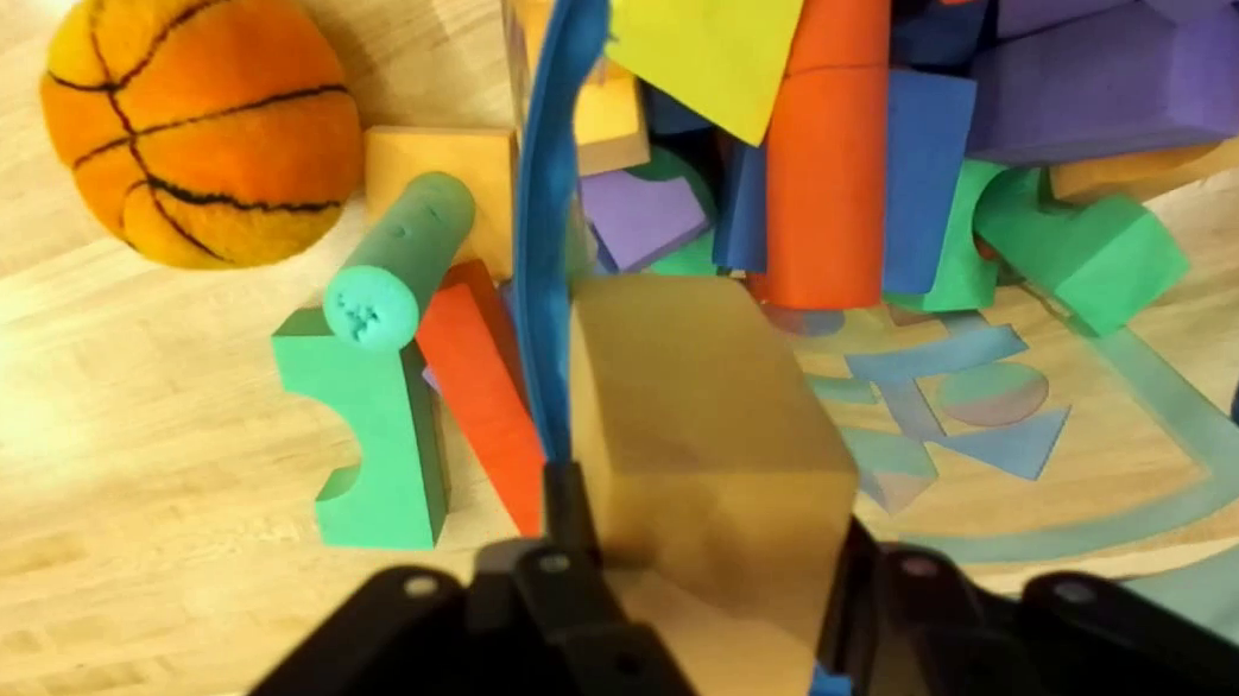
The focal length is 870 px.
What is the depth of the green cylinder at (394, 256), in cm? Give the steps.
Actual size: about 3.6 cm
Edge pixels: (362, 239), (441, 282)
Size in the image = sqrt((441 - 362)^2 + (282 - 239)^2) = 90 px
Depth = focal length * actual size / size in the image = 870 * 3.6 / 90 = 34.8 cm
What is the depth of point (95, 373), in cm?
56.7
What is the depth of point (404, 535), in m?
0.545
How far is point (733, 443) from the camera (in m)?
0.136
